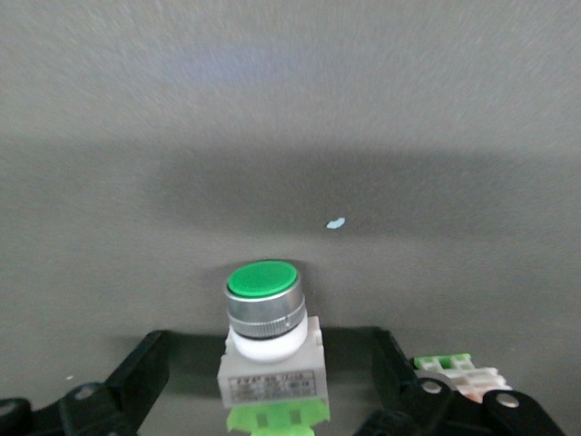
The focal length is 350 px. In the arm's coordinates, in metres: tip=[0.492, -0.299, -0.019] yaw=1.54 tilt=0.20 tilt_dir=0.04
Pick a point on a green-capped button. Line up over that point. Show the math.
Green-capped button: pixel (265, 341)
Where the gripper would land: (271, 354)
Offset right in the picture ≈ 0.001 m
Offset up in the picture ≈ 0.037 m
Picture right, in the arm's axes = (cos(yaw), sin(yaw)) = (cos(1.54), sin(1.54)) = (0.031, 1.000)
Picture up, in the arm's axes = (-sin(yaw), cos(yaw)) = (-1.000, 0.031)
Move = offset right × picture right + offset up × picture up = 0.001 × (0.031, 1.000) + 0.037 × (-1.000, 0.031) = (-0.037, 0.002) m
Goal = tip + move = (0.492, -0.299) + (-0.037, 0.002) = (0.455, -0.297) m
Length of the move = √((-0.037)² + 0.002²) = 0.037 m
Already lined up (within 0.02 m)? 0.037 ≥ 0.02, so no
